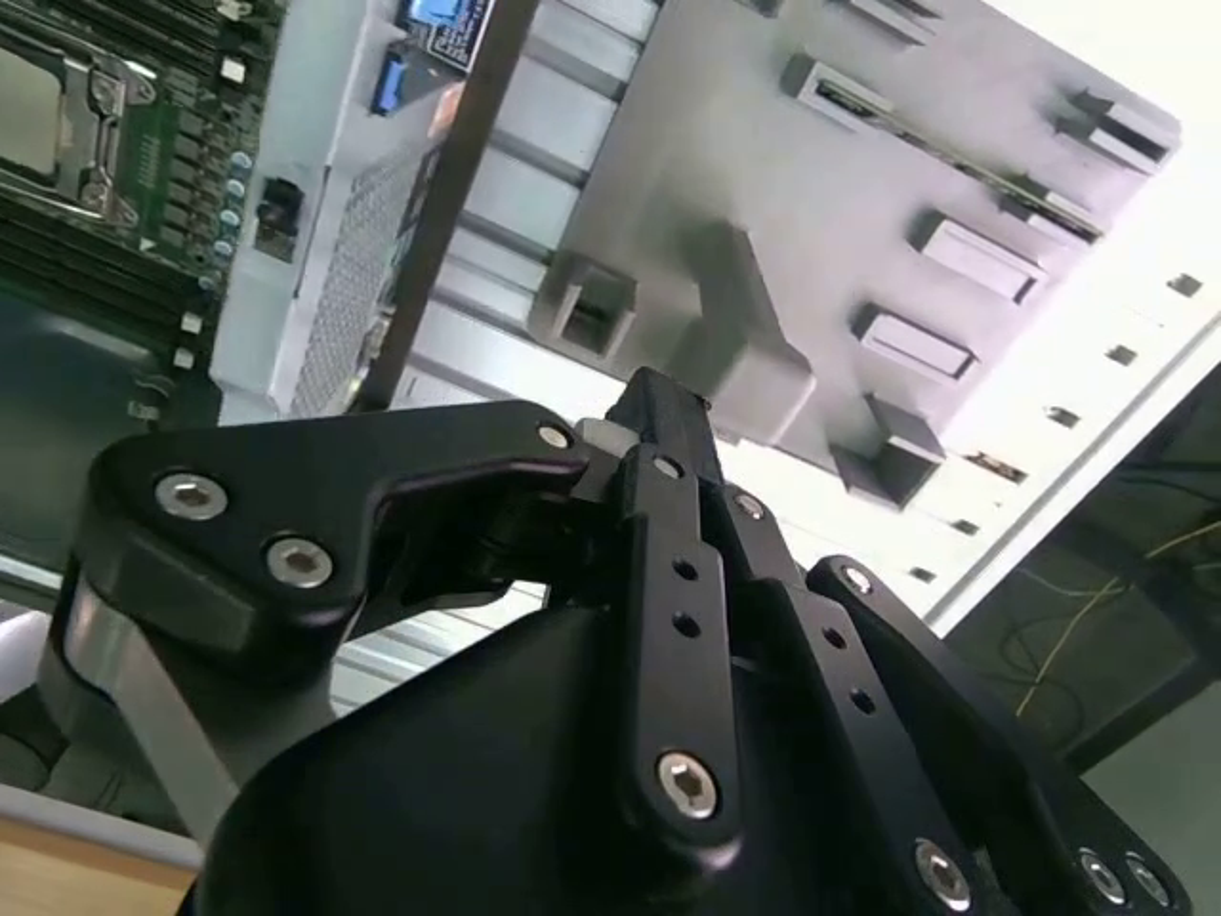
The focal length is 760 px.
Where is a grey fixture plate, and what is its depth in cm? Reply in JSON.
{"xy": [710, 144], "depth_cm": 32.0}
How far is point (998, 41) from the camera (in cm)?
29.4
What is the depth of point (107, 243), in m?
0.340
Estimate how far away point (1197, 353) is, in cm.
36.6
